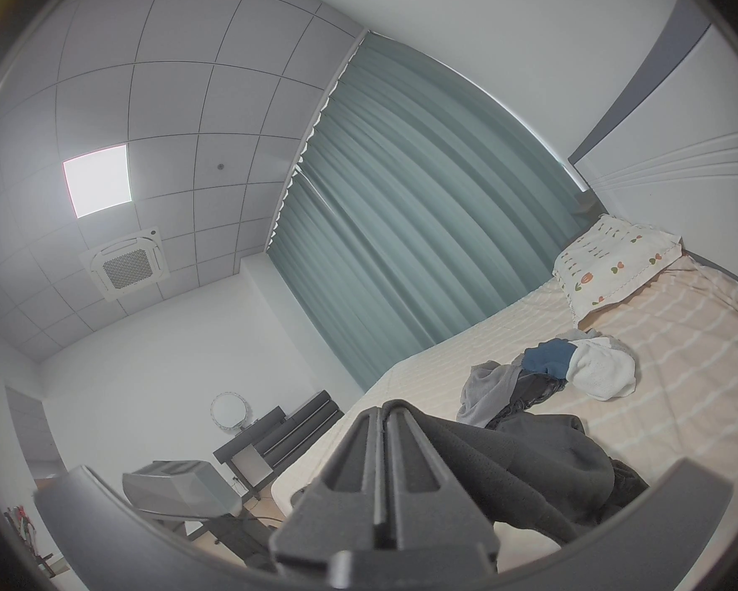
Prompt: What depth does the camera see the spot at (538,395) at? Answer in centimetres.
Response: 43.4 centimetres

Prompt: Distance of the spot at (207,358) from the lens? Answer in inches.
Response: 100.3 inches

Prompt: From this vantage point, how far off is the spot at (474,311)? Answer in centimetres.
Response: 168.5 centimetres

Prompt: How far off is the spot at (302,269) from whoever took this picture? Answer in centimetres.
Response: 299.6 centimetres

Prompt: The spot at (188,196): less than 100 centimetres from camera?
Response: No

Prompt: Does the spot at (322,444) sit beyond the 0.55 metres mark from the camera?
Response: Yes

